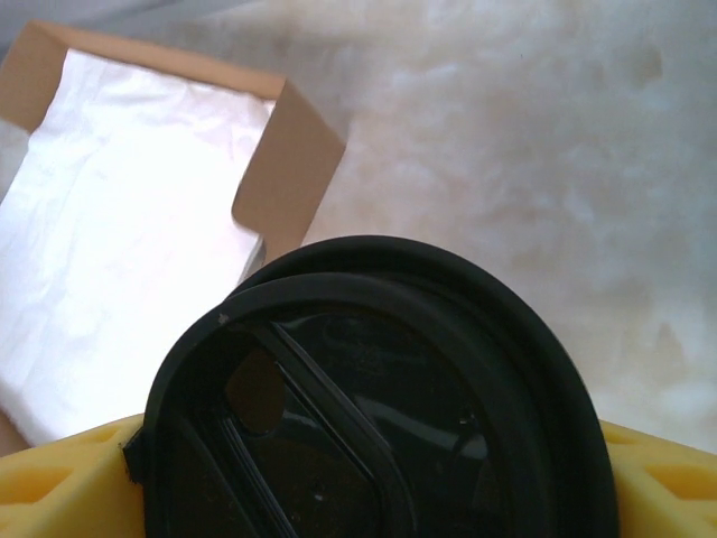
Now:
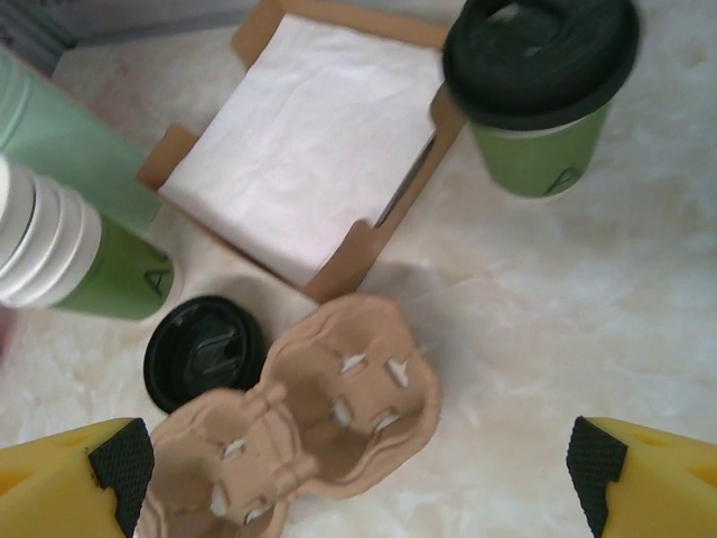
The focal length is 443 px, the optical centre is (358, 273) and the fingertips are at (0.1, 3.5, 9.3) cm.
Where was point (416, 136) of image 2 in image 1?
[234, 245]
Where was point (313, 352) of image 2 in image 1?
out of view
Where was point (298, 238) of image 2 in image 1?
[87, 411]
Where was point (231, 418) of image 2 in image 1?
out of view
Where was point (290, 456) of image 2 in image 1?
out of view
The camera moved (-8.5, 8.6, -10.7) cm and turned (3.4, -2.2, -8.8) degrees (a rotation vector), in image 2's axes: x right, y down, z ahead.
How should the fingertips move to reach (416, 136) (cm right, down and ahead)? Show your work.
Match in image 1: (234, 245)
Lens distortion: small
Corrected for the turn = (234, 245) rotated by (-3.4, 2.2, 8.8) degrees = (256, 254)
Disparity in x = 256 - 416 = -160 px
Pixels from centre = 256 - 358 = -102 px
Depth = (focal length * move right - pixels from centre * move ahead) / disparity = (443 * (-8.5) - (-102) * (-10.7)) / (-160) = (-3765.5 - 1091.4) / (-160) = -4856.9 / (-160) = 30.4 cm
Right of the camera = (x - centre x) * depth / focal length = (416 - 358) * 30.4 / 443 = 4.0 cm
Down from the camera = (y - centre y) * depth / focal length = (136 - 273) * 30.4 / 443 = -9.4 cm
From the fingertips = (right, down, depth) - fingertips = (4.0, -9.4, 30.4) - (0.1, 3.5, 9.3) = (3.9, -12.9, 21.1) cm
Between the fingers? no
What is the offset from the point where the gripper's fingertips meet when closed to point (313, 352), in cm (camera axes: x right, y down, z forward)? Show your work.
Match in image 1: out of view, so can't triangulate
Depth: about 28.4 cm
Right of the camera = (x - centre x) * depth / focal length = (313 - 358) * 28.4 / 443 = -2.9 cm
Down from the camera = (y - centre y) * depth / focal length = (352 - 273) * 28.4 / 443 = 5.1 cm
From the fingertips = (right, down, depth) - fingertips = (-2.9, 5.1, 28.4) - (0.1, 3.5, 9.3) = (-3.0, 1.6, 19.1) cm
Between the fingers? no
